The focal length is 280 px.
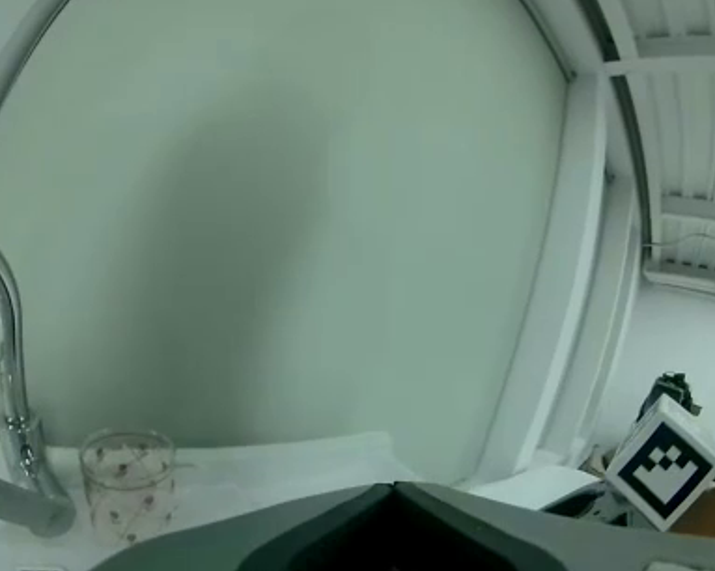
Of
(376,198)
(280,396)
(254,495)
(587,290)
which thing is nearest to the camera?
(254,495)

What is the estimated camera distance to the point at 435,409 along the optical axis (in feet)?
2.622

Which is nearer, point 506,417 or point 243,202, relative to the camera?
point 243,202

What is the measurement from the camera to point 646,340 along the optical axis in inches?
99.54

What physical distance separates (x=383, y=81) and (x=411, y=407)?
0.819 meters

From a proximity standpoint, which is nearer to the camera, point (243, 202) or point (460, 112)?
point (243, 202)

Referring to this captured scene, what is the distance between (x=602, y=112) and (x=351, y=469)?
191.2 centimetres

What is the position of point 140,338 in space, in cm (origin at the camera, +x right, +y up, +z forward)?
(-33.2, -6.7, 37.9)

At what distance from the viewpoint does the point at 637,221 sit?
201.9 cm

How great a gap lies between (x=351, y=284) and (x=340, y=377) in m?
0.202

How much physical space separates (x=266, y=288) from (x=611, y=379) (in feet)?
11.096

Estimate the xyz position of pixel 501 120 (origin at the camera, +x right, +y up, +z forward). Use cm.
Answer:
(46.0, 57.9, 84.1)

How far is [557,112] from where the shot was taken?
1120mm

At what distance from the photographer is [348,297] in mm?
581

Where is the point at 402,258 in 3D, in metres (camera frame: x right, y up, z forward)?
(0.103, 0.064, 0.655)

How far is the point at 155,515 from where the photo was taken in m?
0.217

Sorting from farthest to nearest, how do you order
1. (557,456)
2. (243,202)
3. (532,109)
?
(557,456) > (532,109) > (243,202)

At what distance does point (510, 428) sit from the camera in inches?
39.08

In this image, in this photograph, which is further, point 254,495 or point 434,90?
point 434,90

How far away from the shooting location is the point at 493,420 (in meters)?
1.058

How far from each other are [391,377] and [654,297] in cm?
430.3

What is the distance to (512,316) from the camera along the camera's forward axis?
102.5 centimetres

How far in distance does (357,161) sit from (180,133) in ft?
1.045
